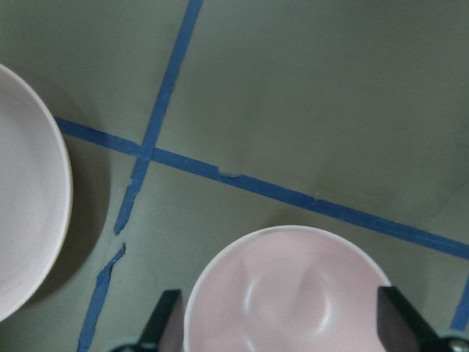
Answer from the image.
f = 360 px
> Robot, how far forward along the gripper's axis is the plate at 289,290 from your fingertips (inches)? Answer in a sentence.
The fingertips would come level with the plate at 289,290 after a forward move of 3.3 in.
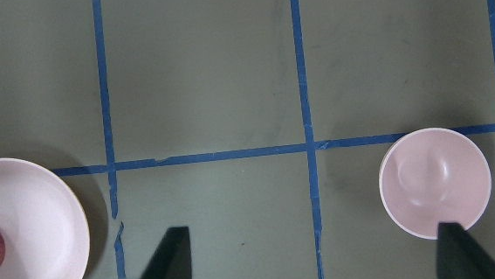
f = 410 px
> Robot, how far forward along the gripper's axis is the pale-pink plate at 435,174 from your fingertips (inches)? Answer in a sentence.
The fingertips would come level with the pale-pink plate at 435,174 after a forward move of 12.5 in.
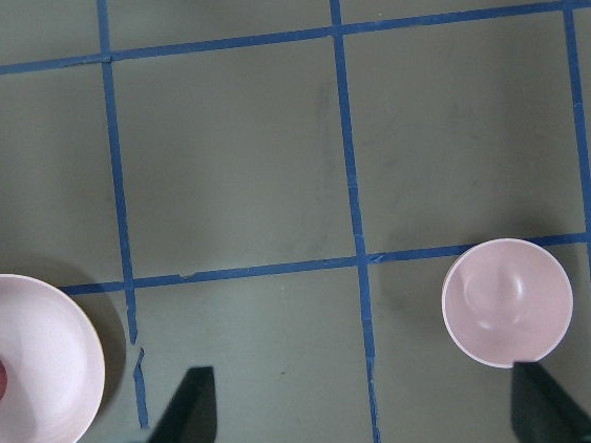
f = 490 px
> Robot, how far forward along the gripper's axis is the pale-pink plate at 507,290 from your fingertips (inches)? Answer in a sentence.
The fingertips would come level with the pale-pink plate at 507,290 after a forward move of 13.0 in.
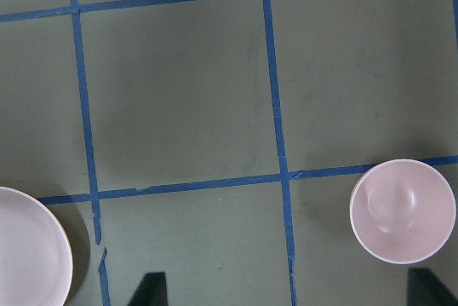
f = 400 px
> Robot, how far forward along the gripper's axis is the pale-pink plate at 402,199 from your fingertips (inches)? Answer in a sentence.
The fingertips would come level with the pale-pink plate at 402,199 after a forward move of 13.0 in.
